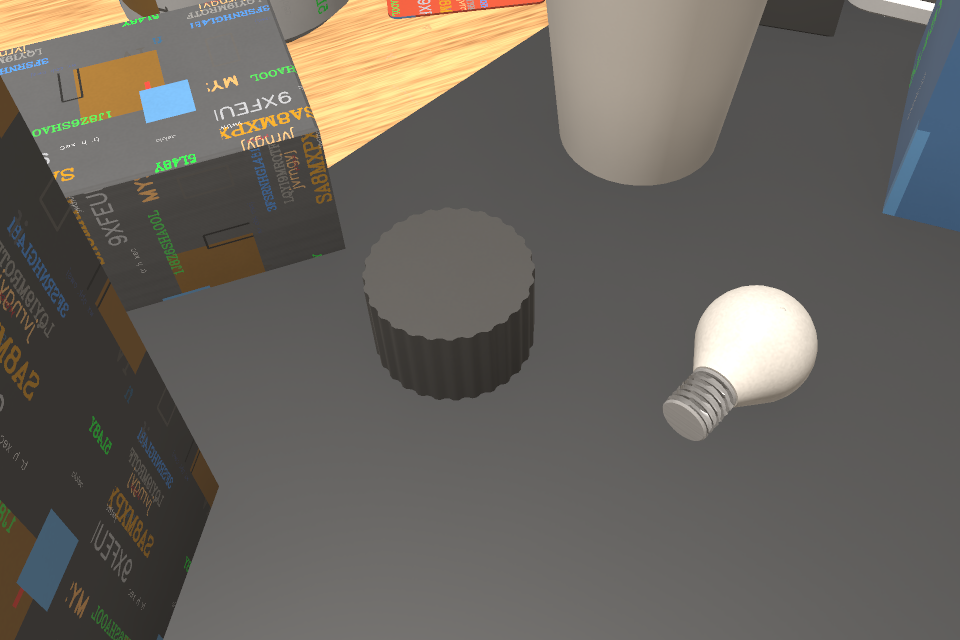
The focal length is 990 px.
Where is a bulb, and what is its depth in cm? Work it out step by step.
Location: (743, 358)
Opposite edges: (682, 383), (809, 316)
Size in the image = √((809 − 682)² + (383 − 316)²) = 144 px
True size ≈ 3.2 cm
Distance = focal length × true size / size in the image = 990 × 3.2 / 144 = 22.0 cm
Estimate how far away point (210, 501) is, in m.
0.221
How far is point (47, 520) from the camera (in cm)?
15.5
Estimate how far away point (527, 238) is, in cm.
26.8
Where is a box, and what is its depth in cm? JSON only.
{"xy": [181, 146], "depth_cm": 23.1}
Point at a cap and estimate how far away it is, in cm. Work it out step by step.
Location: (451, 302)
Opposite edges: (448, 208), (448, 398)
Size in the image = 398 − 208 = 190 px
True size ≈ 4.6 cm
Distance = focal length × true size / size in the image = 990 × 4.6 / 190 = 24.0 cm
